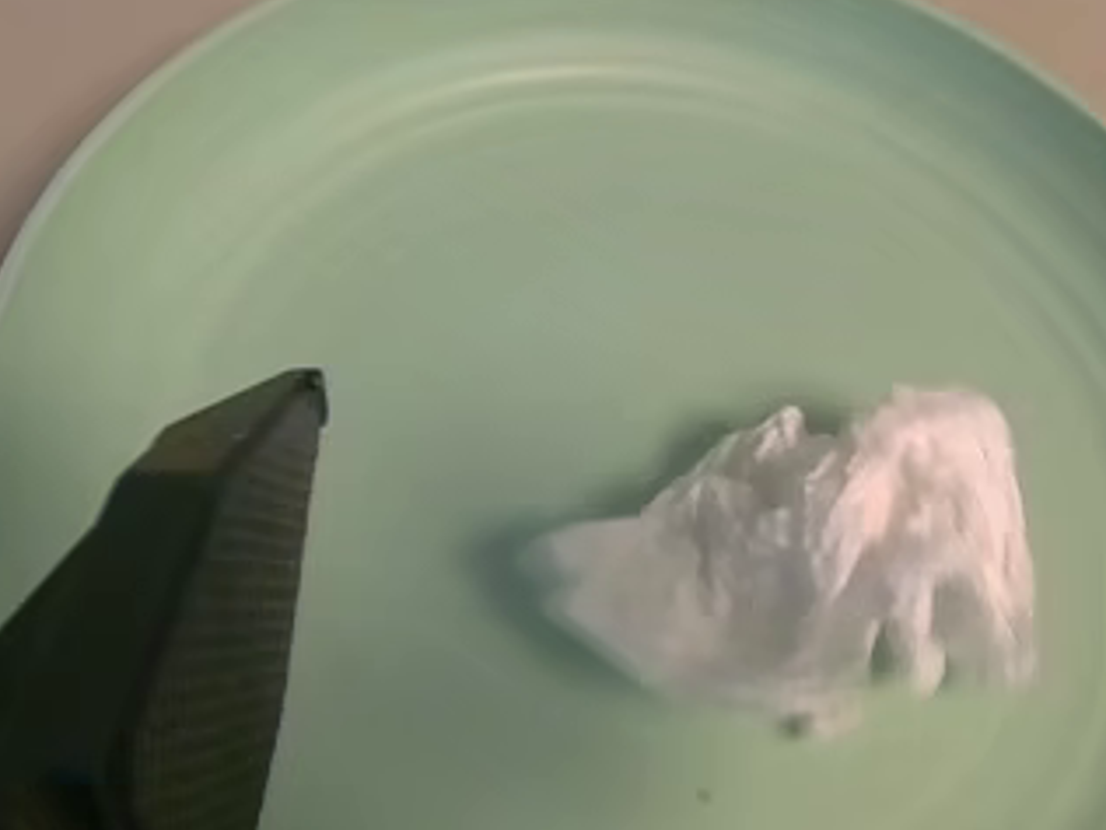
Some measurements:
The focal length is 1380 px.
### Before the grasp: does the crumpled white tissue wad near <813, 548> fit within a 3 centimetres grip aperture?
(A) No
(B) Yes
A

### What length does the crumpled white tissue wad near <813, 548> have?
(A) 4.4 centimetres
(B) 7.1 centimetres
B

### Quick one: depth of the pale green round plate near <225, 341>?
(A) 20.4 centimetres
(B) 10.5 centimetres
A

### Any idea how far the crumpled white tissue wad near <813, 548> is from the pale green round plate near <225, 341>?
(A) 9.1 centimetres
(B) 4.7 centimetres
A

